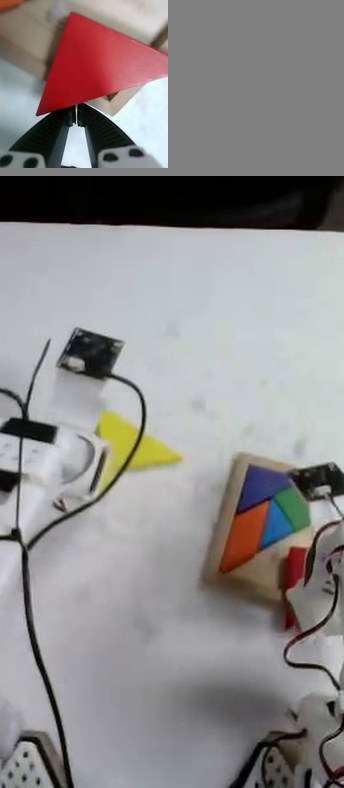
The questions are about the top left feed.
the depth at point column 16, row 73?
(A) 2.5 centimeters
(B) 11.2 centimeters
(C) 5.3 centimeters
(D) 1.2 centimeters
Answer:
(B)
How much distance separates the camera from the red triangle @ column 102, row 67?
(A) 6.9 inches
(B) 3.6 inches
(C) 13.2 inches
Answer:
(B)
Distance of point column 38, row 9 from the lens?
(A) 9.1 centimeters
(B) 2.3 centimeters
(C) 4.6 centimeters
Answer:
(A)
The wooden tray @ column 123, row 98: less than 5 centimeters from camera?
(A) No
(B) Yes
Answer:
(A)
